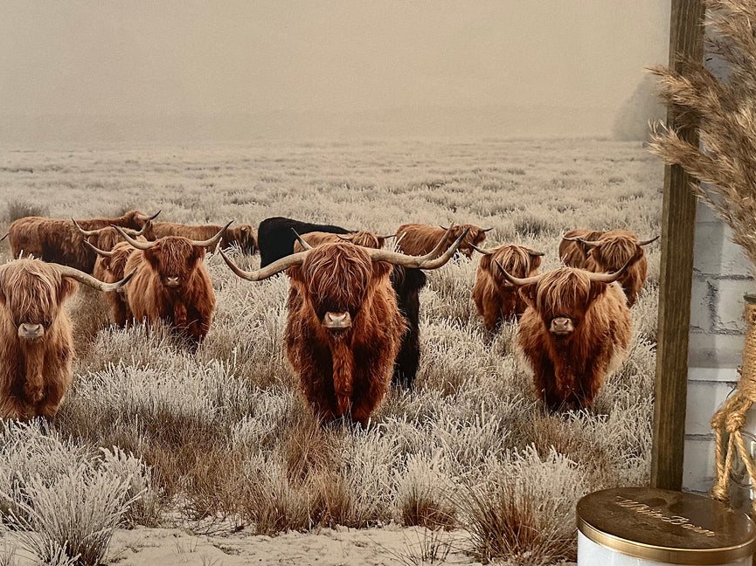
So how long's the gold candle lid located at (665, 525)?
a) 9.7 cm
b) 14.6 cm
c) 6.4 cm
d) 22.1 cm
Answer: a) 9.7 cm
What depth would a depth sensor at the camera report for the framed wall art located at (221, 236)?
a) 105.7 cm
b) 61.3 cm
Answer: b) 61.3 cm
